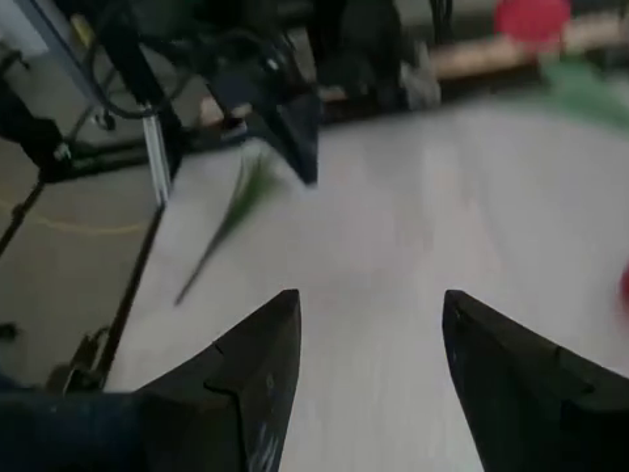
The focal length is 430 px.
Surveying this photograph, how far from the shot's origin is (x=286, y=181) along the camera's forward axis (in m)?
0.64

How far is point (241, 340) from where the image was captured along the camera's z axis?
2.98 inches

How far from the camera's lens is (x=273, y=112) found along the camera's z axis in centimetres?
40.5

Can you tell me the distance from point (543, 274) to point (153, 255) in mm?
493

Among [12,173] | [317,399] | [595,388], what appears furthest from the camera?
[12,173]

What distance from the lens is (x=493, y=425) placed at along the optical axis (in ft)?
0.25

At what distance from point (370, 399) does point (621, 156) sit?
0.44 m

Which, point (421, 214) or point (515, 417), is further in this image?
point (421, 214)

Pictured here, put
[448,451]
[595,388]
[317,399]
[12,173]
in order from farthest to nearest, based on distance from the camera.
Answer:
1. [12,173]
2. [317,399]
3. [448,451]
4. [595,388]

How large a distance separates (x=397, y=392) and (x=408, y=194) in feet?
0.87

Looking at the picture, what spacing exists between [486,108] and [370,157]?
20.2 cm

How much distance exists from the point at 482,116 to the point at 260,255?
1.298 ft

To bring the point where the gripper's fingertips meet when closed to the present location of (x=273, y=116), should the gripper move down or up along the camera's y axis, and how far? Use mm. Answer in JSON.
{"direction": "up", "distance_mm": 134}

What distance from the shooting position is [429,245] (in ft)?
1.62

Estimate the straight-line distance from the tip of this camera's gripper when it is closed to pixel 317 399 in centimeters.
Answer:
32.9

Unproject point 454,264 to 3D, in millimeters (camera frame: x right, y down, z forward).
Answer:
(157, 32, 469)

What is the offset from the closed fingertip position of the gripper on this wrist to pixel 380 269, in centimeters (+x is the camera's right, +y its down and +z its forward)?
(6.2, 2.0, 38.2)

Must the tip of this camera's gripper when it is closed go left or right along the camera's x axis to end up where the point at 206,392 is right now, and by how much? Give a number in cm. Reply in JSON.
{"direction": "left", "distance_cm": 3.1}

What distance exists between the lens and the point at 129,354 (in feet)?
1.63

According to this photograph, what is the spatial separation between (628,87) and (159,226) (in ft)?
2.38

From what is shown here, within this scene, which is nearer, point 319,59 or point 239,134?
point 319,59

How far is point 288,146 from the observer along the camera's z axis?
0.43 m

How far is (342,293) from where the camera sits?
1.579 ft

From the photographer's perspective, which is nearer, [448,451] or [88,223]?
[448,451]

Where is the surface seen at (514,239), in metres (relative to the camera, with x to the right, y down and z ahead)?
(0.228, 0.004, 0.472)

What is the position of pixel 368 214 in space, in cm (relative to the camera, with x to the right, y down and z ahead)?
(7.2, -2.8, 55.3)

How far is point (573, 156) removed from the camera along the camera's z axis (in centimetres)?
53.3
